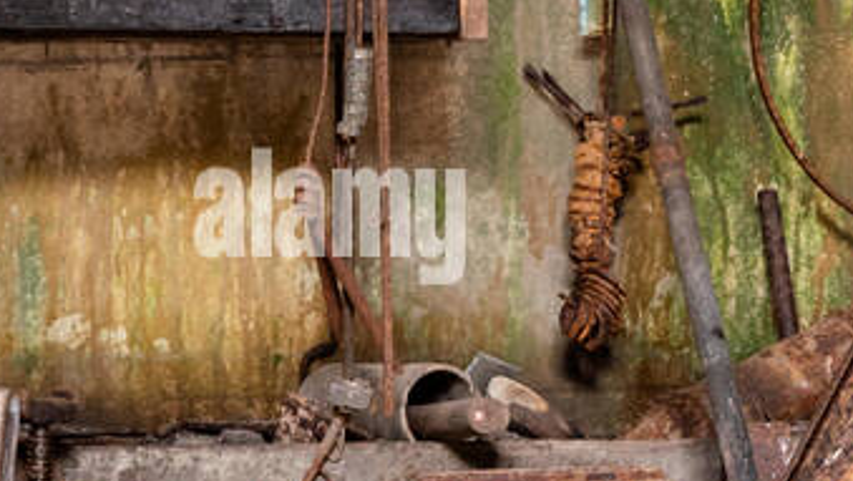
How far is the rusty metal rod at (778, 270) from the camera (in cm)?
488.3
